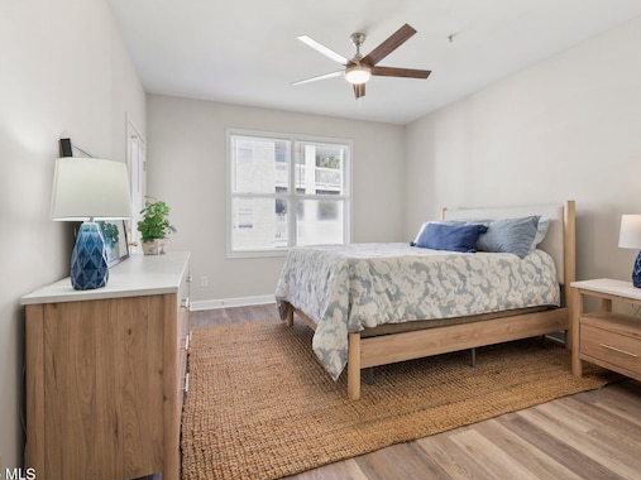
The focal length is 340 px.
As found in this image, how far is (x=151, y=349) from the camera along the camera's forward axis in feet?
4.37

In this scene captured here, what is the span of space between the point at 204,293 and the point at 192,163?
1.65 metres

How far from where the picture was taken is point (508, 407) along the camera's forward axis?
80.0 inches

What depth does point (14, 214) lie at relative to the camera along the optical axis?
123 cm

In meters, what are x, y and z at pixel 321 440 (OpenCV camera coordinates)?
(0.01, 1.02, 1.76)

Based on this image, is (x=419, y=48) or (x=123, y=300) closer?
(x=123, y=300)

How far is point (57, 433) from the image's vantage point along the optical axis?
4.07ft

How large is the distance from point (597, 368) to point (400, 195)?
3.38 metres

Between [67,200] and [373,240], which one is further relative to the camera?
[373,240]

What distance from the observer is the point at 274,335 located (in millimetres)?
3320

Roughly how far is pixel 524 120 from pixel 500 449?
3066mm

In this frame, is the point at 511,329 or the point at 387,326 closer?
the point at 387,326

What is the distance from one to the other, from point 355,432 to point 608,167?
2842 millimetres

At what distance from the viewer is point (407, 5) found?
7.60 feet

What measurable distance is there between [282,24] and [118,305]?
236 centimetres

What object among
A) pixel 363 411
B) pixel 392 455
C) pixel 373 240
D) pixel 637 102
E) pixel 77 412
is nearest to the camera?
pixel 77 412

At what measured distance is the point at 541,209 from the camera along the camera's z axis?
307cm

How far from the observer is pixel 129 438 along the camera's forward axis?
4.36 feet

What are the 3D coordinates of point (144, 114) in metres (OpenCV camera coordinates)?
(-2.04, -1.47, 3.91)

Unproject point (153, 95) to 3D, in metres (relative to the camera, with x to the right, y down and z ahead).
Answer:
(-2.01, -1.75, 4.04)

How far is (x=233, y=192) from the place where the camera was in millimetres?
4479

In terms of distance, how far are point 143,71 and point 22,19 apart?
2.44 m

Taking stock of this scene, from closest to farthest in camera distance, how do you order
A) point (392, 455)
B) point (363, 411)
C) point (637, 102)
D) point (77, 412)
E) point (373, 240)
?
point (77, 412)
point (392, 455)
point (363, 411)
point (637, 102)
point (373, 240)
